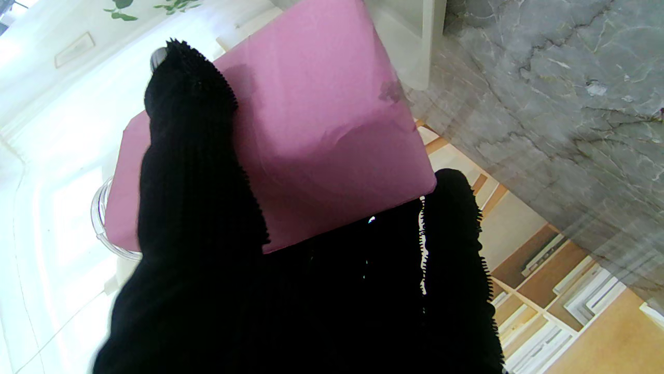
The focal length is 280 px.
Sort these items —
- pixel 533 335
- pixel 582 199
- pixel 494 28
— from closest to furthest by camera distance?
pixel 494 28 → pixel 582 199 → pixel 533 335

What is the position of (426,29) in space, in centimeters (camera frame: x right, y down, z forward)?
(7.3, -11.4, 20.0)

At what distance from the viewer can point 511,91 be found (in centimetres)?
24.7

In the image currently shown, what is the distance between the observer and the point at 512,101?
25.7cm

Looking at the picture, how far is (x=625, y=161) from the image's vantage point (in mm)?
203

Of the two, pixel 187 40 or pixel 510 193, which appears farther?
pixel 187 40

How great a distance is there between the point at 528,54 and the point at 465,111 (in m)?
0.145

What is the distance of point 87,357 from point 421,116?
2.311 ft

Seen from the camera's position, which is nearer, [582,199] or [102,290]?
[582,199]

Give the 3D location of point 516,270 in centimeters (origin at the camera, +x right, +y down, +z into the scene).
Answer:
(25.5, 10.6, 37.4)

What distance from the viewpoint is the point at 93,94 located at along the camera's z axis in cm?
74.0

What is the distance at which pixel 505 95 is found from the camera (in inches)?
10.19

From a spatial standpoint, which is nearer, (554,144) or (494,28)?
(494,28)

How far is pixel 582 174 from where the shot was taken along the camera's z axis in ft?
0.834

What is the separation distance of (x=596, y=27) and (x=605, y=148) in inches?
4.08

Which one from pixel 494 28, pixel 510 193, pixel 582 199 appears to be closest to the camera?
pixel 494 28

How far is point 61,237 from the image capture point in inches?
23.03

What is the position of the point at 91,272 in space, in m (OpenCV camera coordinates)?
(-0.448, 0.156, 0.538)

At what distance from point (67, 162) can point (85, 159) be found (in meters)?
0.054

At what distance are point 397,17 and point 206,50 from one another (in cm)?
57.6

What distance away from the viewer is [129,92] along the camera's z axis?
2.337ft

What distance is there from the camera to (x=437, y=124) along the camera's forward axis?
1.467ft

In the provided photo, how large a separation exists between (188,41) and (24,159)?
520 mm
